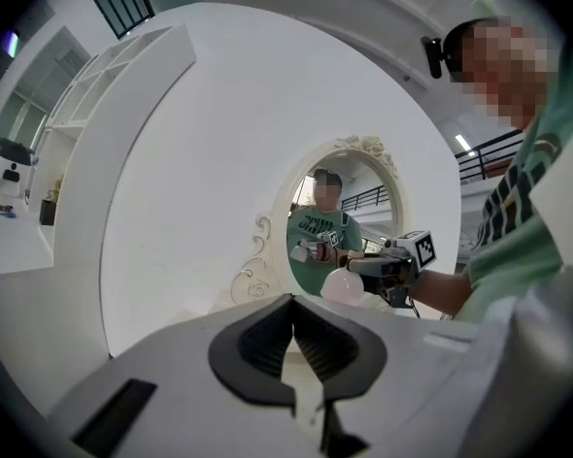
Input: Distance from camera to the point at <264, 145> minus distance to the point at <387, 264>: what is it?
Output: 9 inches
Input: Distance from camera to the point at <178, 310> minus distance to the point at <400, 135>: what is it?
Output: -5 inches
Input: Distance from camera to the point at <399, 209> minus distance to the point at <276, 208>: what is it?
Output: 3 inches
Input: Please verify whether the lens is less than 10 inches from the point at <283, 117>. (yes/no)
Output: No
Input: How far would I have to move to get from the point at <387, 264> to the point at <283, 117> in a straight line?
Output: 24 inches
